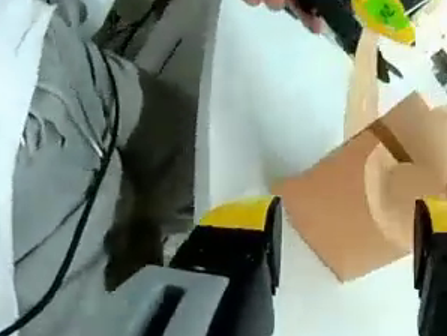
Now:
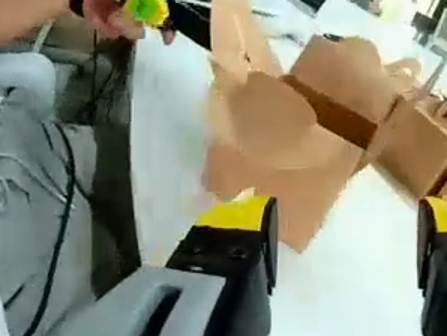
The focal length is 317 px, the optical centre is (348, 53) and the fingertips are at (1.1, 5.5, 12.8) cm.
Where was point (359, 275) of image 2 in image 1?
[382, 311]
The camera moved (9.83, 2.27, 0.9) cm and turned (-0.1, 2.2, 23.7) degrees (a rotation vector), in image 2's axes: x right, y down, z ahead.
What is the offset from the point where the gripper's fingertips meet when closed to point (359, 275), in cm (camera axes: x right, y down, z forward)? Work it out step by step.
Match in image 1: (382, 311)
Lens distortion: too large to triangulate
Depth by eye ≈ 19.6 cm
Right of the camera ≈ 0.8 cm
Down from the camera ≈ 16.8 cm
Offset = (right, down, depth) − fingertips = (0.8, 16.8, 19.6) − (1.1, 5.5, 12.8) = (-0.3, 11.3, 6.8) cm
If I closed now, would that point be between the fingertips? no
